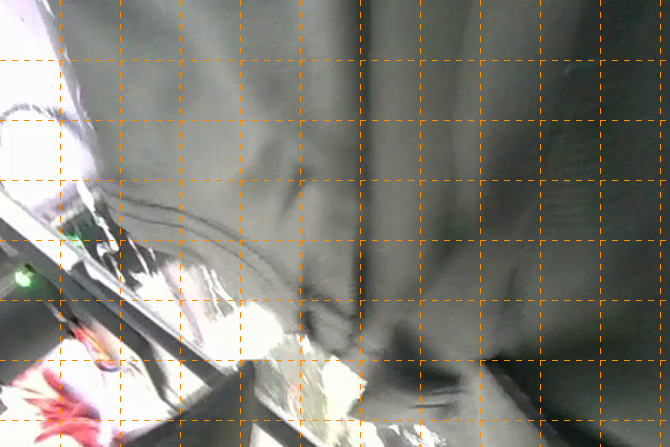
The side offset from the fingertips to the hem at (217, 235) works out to 4.8 cm to the left.
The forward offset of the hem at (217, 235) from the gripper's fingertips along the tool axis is 6.2 cm.
